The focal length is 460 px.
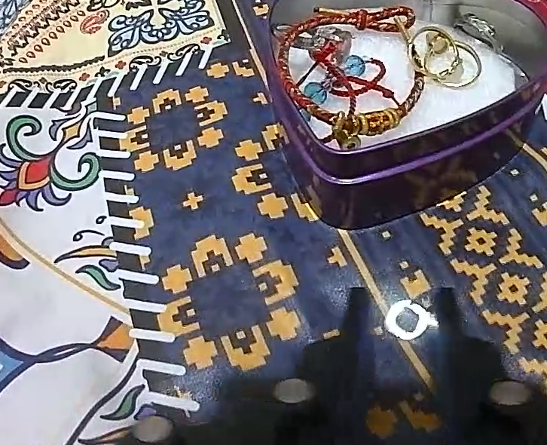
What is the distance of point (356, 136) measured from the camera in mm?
126

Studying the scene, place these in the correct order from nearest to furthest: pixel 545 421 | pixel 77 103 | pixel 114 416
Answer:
pixel 545 421 < pixel 114 416 < pixel 77 103

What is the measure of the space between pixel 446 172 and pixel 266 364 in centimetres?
7.4

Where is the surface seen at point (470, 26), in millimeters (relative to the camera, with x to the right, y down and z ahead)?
(71, -75, 152)

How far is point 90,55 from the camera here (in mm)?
192

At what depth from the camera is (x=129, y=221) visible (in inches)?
5.89

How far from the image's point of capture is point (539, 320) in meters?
0.11

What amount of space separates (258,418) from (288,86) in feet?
0.28

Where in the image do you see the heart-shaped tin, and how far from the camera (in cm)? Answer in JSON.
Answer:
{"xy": [525, 124], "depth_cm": 13.2}

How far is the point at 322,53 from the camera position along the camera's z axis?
146 millimetres

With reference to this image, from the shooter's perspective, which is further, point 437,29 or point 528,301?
point 437,29

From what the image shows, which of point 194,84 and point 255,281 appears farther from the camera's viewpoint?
point 194,84

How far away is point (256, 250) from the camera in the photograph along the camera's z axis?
0.14m

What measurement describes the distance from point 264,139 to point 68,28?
4.94 inches

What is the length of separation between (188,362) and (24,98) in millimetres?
130

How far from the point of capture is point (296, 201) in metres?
0.15

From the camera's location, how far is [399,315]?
4.81 inches

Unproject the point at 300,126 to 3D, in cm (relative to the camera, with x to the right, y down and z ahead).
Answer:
(0.7, -2.6, 12.3)

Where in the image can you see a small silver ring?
[408,318]
